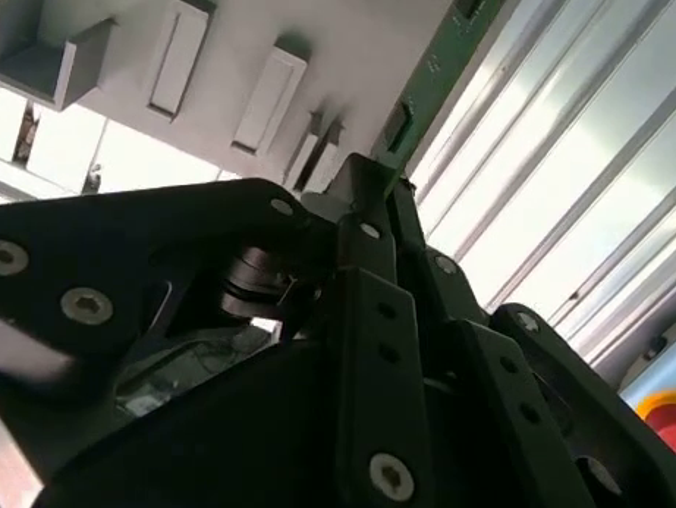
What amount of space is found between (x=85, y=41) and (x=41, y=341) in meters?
0.213

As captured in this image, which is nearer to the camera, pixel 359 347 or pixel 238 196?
pixel 359 347

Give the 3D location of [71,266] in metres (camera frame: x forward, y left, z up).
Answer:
(0.076, 0.035, -0.002)

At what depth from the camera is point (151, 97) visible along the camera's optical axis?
0.272m

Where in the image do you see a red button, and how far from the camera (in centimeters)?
(670,420), 32.6 centimeters

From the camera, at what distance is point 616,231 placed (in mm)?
325

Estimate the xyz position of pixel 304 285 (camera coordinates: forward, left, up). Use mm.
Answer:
(116, 7, -6)

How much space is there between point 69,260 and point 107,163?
25.7 centimetres

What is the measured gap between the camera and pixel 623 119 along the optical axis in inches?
11.35

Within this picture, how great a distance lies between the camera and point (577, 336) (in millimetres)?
368

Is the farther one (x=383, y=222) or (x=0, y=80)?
(x=0, y=80)

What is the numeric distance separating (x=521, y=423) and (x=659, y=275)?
1.004 feet

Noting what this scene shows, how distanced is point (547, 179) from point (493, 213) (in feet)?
0.111

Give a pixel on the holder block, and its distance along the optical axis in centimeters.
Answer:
(181, 56), 26.1 centimeters

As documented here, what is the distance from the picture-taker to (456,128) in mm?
295

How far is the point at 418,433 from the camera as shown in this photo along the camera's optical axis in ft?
0.238

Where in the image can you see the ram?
[453,27]

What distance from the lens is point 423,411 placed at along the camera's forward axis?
3.00 inches

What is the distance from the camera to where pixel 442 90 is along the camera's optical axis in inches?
5.74

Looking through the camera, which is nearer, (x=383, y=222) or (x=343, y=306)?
(x=343, y=306)
